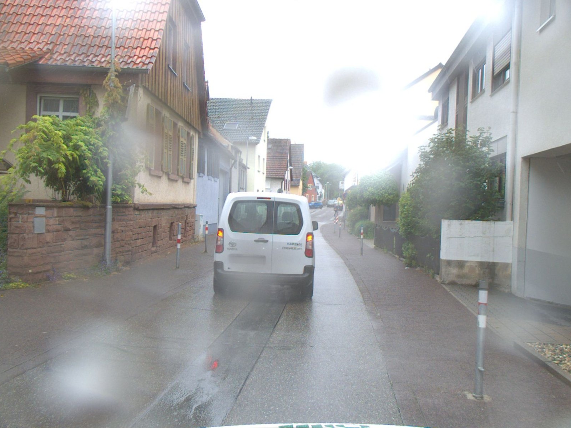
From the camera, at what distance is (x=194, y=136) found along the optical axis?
2069 cm

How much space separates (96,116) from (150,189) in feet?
7.63

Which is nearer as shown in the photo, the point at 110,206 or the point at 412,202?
the point at 110,206

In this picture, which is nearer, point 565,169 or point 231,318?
point 231,318

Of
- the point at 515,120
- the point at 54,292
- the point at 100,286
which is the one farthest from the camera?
the point at 515,120

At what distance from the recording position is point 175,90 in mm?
16902

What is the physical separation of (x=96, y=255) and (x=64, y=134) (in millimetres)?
2467

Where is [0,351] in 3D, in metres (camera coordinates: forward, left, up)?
(5.83, 2.85, -1.31)

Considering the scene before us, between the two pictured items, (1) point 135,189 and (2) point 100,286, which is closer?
(2) point 100,286

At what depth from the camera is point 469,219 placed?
41.6 feet

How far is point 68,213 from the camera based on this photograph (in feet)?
35.0

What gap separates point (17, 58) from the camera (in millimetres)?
11583

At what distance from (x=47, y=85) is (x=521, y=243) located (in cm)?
1090

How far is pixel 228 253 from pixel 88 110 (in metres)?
5.73

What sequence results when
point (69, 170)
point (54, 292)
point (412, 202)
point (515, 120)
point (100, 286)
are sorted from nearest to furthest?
point (54, 292), point (100, 286), point (69, 170), point (515, 120), point (412, 202)

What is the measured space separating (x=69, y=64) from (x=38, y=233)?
4.58m

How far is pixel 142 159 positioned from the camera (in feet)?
45.3

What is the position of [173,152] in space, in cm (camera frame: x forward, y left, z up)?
(1702, 330, 174)

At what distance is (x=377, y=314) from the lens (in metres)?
8.84

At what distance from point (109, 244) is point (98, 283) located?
3.76ft

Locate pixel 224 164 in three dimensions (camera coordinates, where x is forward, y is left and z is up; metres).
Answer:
(33.49, 3.55, 2.74)

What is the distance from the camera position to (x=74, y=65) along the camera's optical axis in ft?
42.6

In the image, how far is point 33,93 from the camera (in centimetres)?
1308
